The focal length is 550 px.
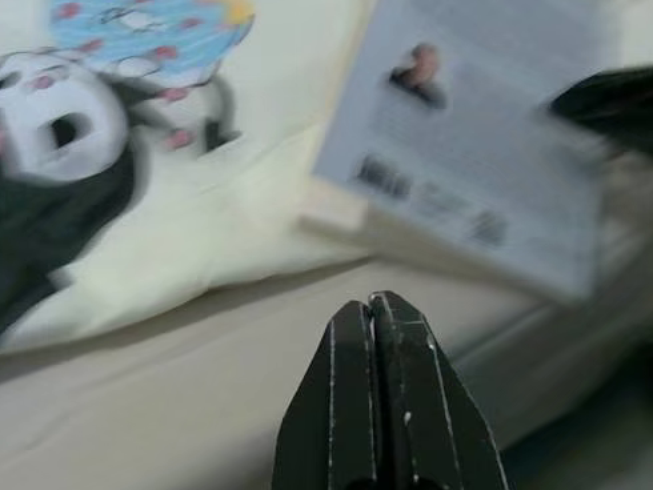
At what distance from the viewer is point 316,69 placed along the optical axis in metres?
0.31

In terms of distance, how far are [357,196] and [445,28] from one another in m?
0.11

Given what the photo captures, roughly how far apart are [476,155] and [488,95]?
1.43 inches

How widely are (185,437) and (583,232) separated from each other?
8.04 inches

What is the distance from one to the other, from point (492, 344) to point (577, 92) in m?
0.12

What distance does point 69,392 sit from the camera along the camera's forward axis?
0.779 ft

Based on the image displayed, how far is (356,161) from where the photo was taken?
0.24m

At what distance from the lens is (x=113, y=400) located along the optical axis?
0.24 meters

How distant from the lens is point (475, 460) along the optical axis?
0.07m

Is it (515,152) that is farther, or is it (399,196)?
(515,152)

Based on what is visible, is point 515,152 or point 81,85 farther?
point 81,85

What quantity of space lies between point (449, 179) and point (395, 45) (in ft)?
0.24

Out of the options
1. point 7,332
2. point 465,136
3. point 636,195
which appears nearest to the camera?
point 7,332

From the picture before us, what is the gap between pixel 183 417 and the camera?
23.3 cm

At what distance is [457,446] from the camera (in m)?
0.07

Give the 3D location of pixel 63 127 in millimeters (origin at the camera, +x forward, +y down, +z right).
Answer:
(284, -60, -135)

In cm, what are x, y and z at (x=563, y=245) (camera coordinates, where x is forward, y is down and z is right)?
(25.6, 0.1, 11.1)

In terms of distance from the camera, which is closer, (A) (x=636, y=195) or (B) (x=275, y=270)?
(B) (x=275, y=270)

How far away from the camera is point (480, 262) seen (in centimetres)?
24.8

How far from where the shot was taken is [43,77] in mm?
303

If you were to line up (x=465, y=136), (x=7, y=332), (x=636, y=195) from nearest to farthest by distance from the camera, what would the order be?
(x=7, y=332) → (x=465, y=136) → (x=636, y=195)

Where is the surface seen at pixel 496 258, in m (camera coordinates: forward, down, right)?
(0.245, 0.006, 0.076)

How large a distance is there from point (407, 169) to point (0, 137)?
0.21m
